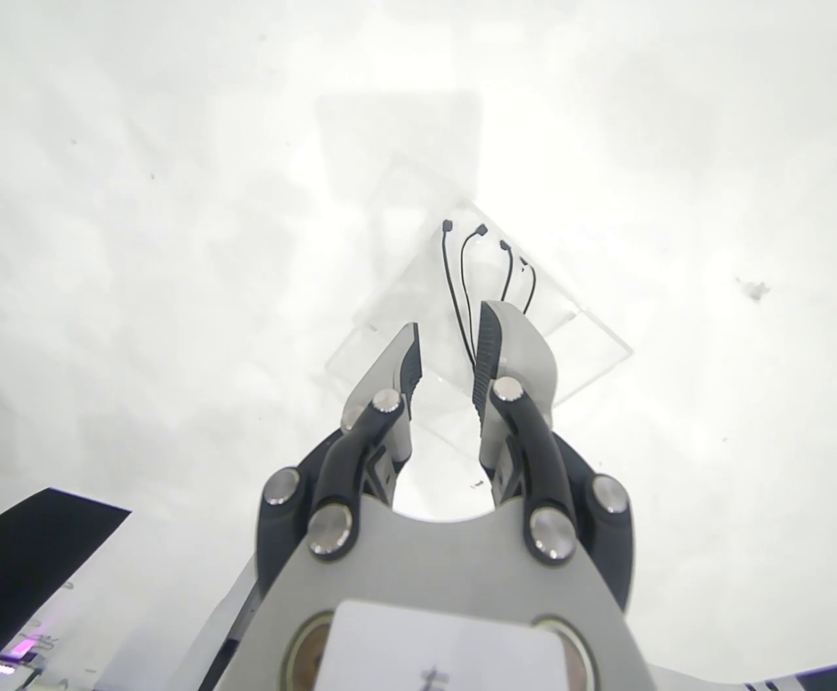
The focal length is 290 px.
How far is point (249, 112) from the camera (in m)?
0.121
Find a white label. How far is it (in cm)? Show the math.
Location: (379, 646)
Opposite edges: (326, 645), (562, 645)
Size in the image = 562 - 326 = 236 px
Physical size ≈ 3.6 cm
Depth = focal length · physical size / size in the image = 290 · 3.6 / 236 = 4.4 cm
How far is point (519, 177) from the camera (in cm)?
12.7
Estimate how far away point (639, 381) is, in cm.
17.2
